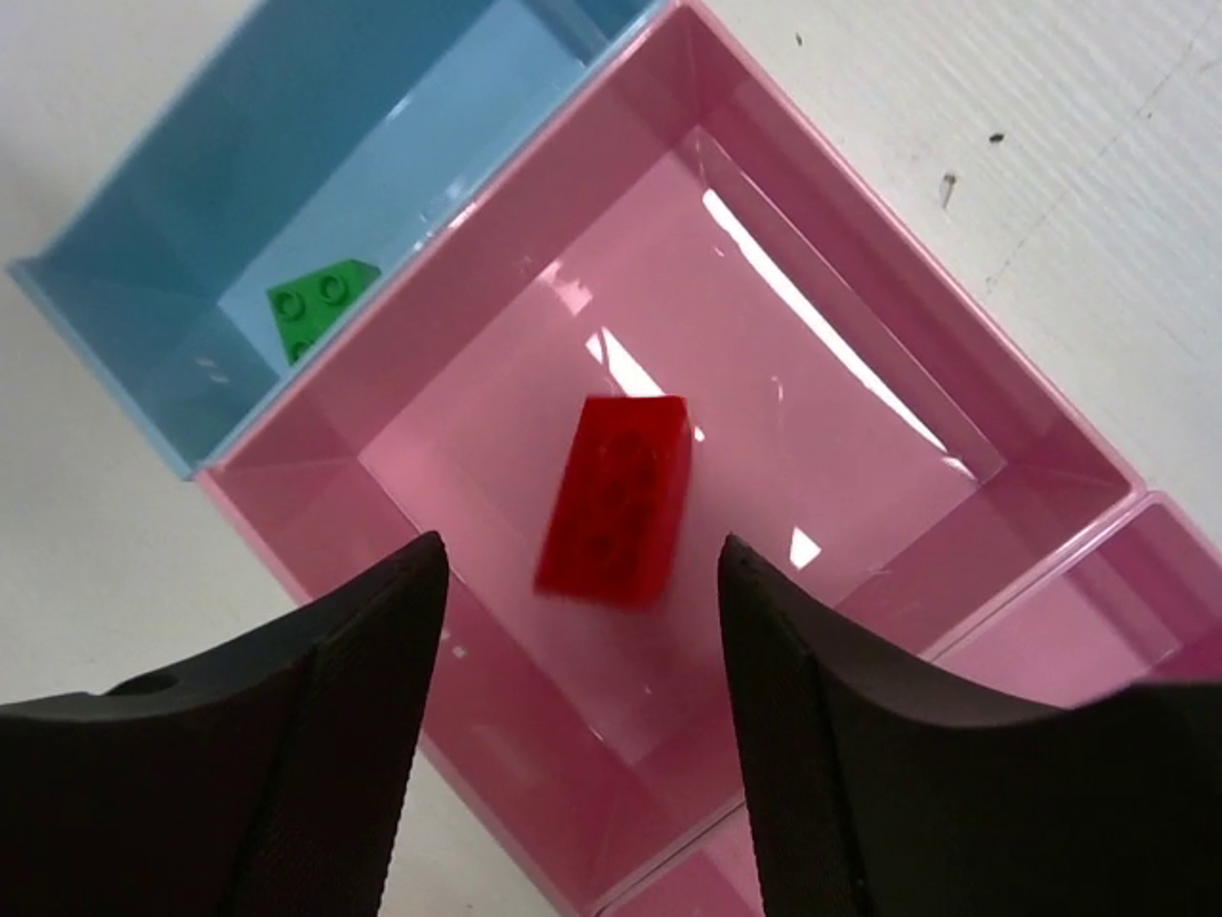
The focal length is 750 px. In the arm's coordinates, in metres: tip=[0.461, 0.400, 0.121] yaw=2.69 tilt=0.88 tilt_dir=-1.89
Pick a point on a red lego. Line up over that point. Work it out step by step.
Red lego: pixel (608, 549)
Where the gripper would land: (628, 521)
Gap right in the picture ≈ -0.006 m
Gap up in the picture ≈ -0.008 m
Picture right, in the arm's axes = (cos(yaw), sin(yaw)) = (cos(2.69), sin(2.69)) = (-0.900, 0.436)
Picture up, in the arm's axes = (-sin(yaw), cos(yaw)) = (-0.436, -0.900)
Move = gap right · picture right + gap up · picture up = -0.006 · (-0.900, 0.436) + (-0.008) · (-0.436, -0.900) = (0.009, 0.005) m
New position = tip + move = (0.461, 0.400) + (0.009, 0.005) = (0.470, 0.405) m
Distance to move = √(0.009² + 0.005²) = 0.010 m
Already lined up (within 0.02 m)? 0.010 < 0.02, so yes
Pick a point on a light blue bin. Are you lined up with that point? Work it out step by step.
Light blue bin: pixel (346, 123)
Where the gripper would land: (628, 521)
Gap right in the picture ≈ -0.092 m
Gap up in the picture ≈ 0.123 m
Picture right, in the arm's axes = (cos(yaw), sin(yaw)) = (cos(2.69), sin(2.69)) = (-0.900, 0.436)
Picture up, in the arm's axes = (-sin(yaw), cos(yaw)) = (-0.436, -0.900)
Move = gap right · picture right + gap up · picture up = -0.092 · (-0.900, 0.436) + 0.123 · (-0.436, -0.900) = (0.029, -0.151) m
New position = tip + move = (0.461, 0.400) + (0.029, -0.151) = (0.490, 0.249) m
Distance to move = √(0.029² + (-0.151)²) = 0.154 m
Lined up (within 0.02 m)? 0.154 ≥ 0.02, so no
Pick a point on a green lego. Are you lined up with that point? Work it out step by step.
Green lego: pixel (308, 304)
Where the gripper would land: (628, 521)
Gap right in the picture ≈ -0.103 m
Gap up in the picture ≈ 0.066 m
Picture right, in the arm's axes = (cos(yaw), sin(yaw)) = (cos(2.69), sin(2.69)) = (-0.900, 0.436)
Picture up, in the arm's axes = (-sin(yaw), cos(yaw)) = (-0.436, -0.900)
Move = gap right · picture right + gap up · picture up = -0.103 · (-0.900, 0.436) + 0.066 · (-0.436, -0.900) = (0.064, -0.104) m
New position = tip + move = (0.461, 0.400) + (0.064, -0.104) = (0.525, 0.296) m
Distance to move = √(0.064² + (-0.104)²) = 0.122 m
Lined up (within 0.02 m)? 0.122 ≥ 0.02, so no
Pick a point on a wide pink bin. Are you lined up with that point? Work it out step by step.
Wide pink bin: pixel (680, 243)
Where the gripper would land: (628, 521)
Gap right in the picture ≈ 0.013 m
Gap up in the picture ≈ 0.086 m
Picture right, in the arm's axes = (cos(yaw), sin(yaw)) = (cos(2.69), sin(2.69)) = (-0.900, 0.436)
Picture up, in the arm's axes = (-sin(yaw), cos(yaw)) = (-0.436, -0.900)
Move = gap right · picture right + gap up · picture up = 0.013 · (-0.900, 0.436) + 0.086 · (-0.436, -0.900) = (-0.049, -0.072) m
New position = tip + move = (0.461, 0.400) + (-0.049, -0.072) = (0.412, 0.328) m
Distance to move = √((-0.049)² + (-0.072)²) = 0.087 m
Lined up (within 0.02 m)? 0.087 ≥ 0.02, so no
